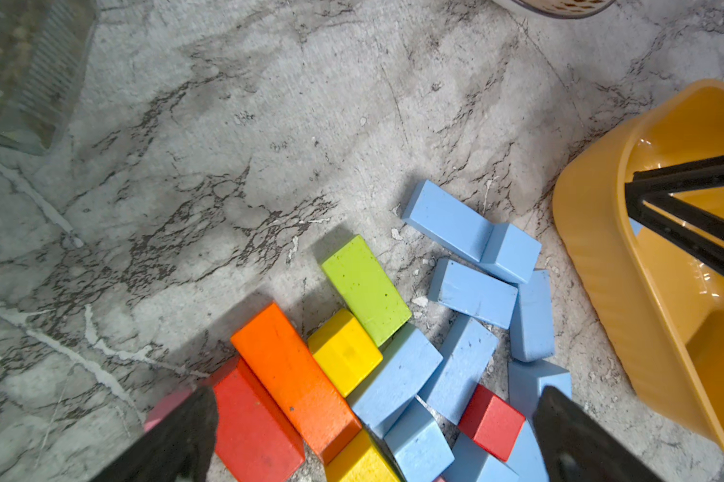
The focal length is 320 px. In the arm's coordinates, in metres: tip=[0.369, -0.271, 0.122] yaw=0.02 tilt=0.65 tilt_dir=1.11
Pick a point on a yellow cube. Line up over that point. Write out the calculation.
Yellow cube: at (345, 352)
Where the gripper would land: (315, 328)
Gap right in the image ≈ 0.014 m
Gap up in the image ≈ -0.009 m
Image right, in the arm's axes = (cos(yaw), sin(yaw)) = (cos(0.02), sin(0.02)) = (1.000, 0.020)
Image up, in the arm's axes = (-sin(yaw), cos(yaw)) = (-0.020, 1.000)
Move = gap right × image right + gap up × image up = 0.014 × (1.000, 0.020) + (-0.009) × (-0.020, 1.000) = (0.014, -0.009) m
New position = tip + move = (0.369, -0.271) + (0.014, -0.009) = (0.383, -0.280) m
Length of the move = √(0.014² + (-0.009)²) = 0.017 m
Lined up to begin with (within 0.02 m)? 0.017 < 0.02, so yes
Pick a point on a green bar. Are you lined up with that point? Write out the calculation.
Green bar: at (352, 268)
Where the gripper would land: (315, 328)
Gap right in the image ≈ 0.022 m
Gap up in the image ≈ 0.032 m
Image right, in the arm's axes = (cos(yaw), sin(yaw)) = (cos(0.02), sin(0.02)) = (1.000, 0.020)
Image up, in the arm's axes = (-sin(yaw), cos(yaw)) = (-0.020, 1.000)
Move = gap right × image right + gap up × image up = 0.022 × (1.000, 0.020) + 0.032 × (-0.020, 1.000) = (0.021, 0.032) m
New position = tip + move = (0.369, -0.271) + (0.021, 0.032) = (0.390, -0.239) m
Length of the move = √(0.021² + 0.032²) = 0.038 m
Lined up (within 0.02 m)? 0.038 ≥ 0.02, so no
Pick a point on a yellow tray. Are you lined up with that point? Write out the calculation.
Yellow tray: at (721, 352)
Where the gripper would land: (315, 328)
Gap right in the image ≈ 0.365 m
Gap up in the image ≈ -0.046 m
Image right, in the arm's axes = (cos(yaw), sin(yaw)) = (cos(0.02), sin(0.02)) = (1.000, 0.020)
Image up, in the arm's axes = (-sin(yaw), cos(yaw)) = (-0.020, 1.000)
Move = gap right × image right + gap up × image up = 0.365 × (1.000, 0.020) + (-0.046) × (-0.020, 1.000) = (0.366, -0.039) m
New position = tip + move = (0.369, -0.271) + (0.366, -0.039) = (0.735, -0.310) m
Length of the move = √(0.366² + (-0.039)²) = 0.368 m
Lined up (within 0.02 m)? 0.368 ≥ 0.02, so no
